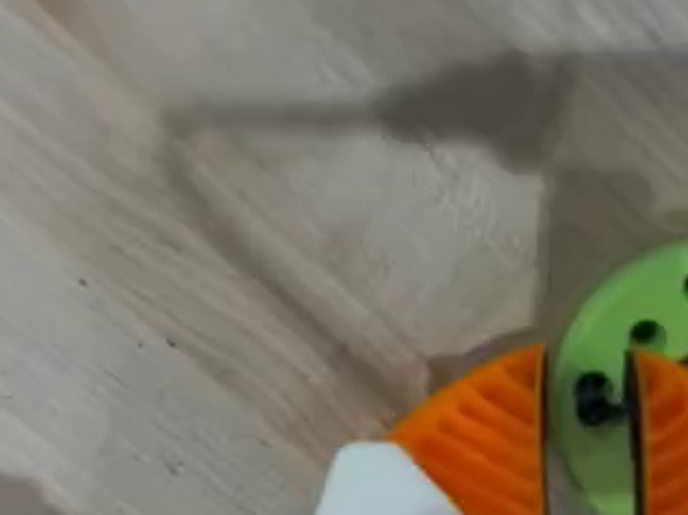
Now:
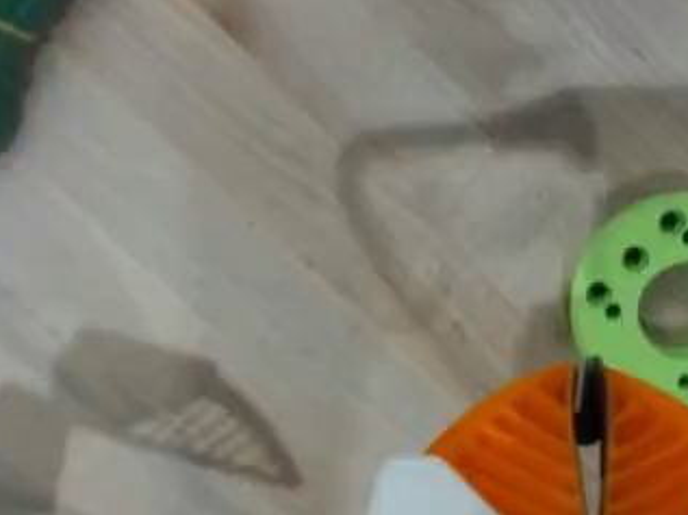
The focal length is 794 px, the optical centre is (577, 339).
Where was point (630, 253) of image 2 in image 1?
[639, 328]
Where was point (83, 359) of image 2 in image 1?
out of view
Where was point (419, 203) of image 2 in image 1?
[331, 253]
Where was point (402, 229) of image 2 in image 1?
[307, 291]
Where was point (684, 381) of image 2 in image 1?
out of view
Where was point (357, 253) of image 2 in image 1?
[240, 325]
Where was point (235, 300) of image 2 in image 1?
[63, 394]
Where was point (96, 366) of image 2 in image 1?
out of view
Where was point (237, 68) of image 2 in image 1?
[50, 53]
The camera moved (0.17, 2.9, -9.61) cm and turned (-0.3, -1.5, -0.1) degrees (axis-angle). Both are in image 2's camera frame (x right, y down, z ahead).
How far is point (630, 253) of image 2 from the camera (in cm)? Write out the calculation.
Same point in image 1: (639, 328)
Lens distortion: small
Without the rotation = (639, 328) rotated by (0.3, 1.5, 0.1) degrees = (660, 324)
Parallax in y = 324 − 253 = 71 px
Pixels from centre = 324 − 339 = -15 px
Depth = (focal length × move down − pixels from centre × move ahead) ÷ parallax = (794 × 2.9 − (-15) × (-9.61)) ÷ 71 = (2302.6 − 144.15) ÷ 71 = 2158.45 ÷ 71 = 30.4 cm
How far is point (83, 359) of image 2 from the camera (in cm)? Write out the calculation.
Same point in image 1: out of view, so can't triangulate
Estimated depth ≈ 32.1 cm
